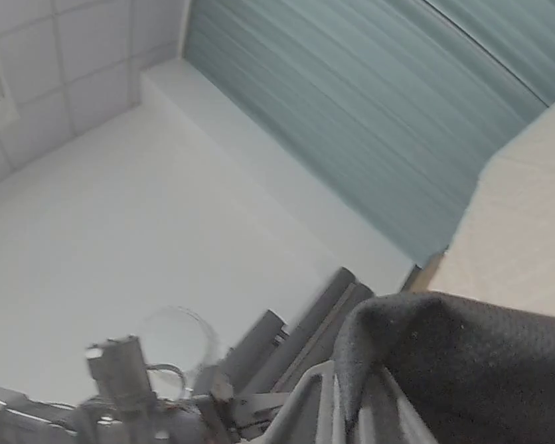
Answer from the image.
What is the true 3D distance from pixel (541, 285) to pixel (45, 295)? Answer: 9.2 feet
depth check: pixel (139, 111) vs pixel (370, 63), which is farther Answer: pixel (139, 111)
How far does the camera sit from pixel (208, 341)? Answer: 7.9 feet
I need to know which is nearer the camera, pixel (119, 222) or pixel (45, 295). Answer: pixel (45, 295)
